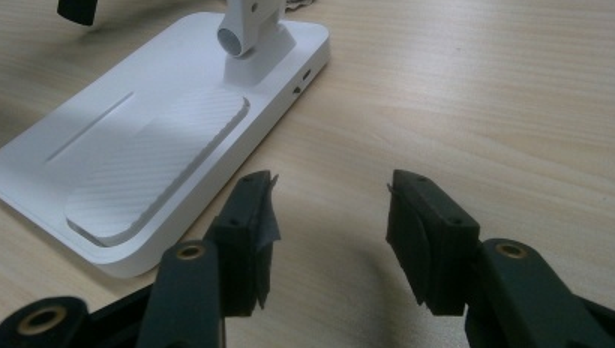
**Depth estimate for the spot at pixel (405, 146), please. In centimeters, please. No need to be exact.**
16 centimeters

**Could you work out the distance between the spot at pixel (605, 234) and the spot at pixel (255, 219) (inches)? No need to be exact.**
5 inches

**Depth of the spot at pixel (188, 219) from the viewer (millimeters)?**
133 millimeters

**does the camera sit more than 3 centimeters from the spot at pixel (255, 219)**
Yes

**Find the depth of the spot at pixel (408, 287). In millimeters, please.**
116 millimeters

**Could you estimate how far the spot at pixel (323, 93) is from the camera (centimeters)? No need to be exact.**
19 centimeters

